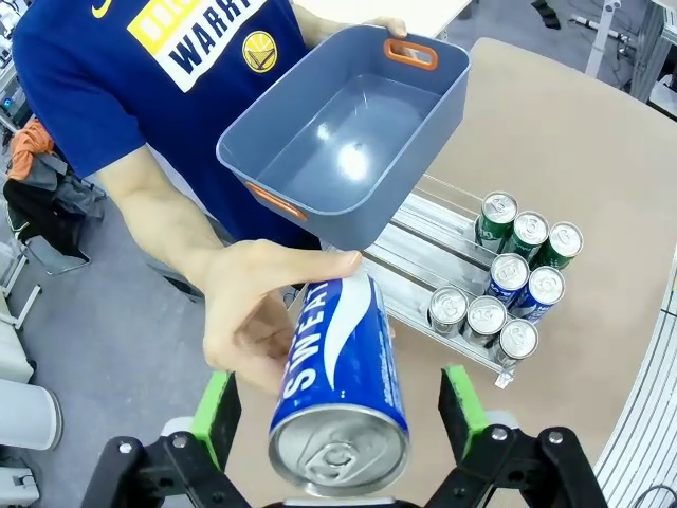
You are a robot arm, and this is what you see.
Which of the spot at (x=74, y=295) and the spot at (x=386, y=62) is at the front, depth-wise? spot at (x=386, y=62)
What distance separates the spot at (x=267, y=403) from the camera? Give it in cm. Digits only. 61.0
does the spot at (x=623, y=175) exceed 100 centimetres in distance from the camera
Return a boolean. false
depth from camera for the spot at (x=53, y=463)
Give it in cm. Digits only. 152.9
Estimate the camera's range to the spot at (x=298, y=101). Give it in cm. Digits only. 45.1
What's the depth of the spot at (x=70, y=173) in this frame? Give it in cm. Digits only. 178.7
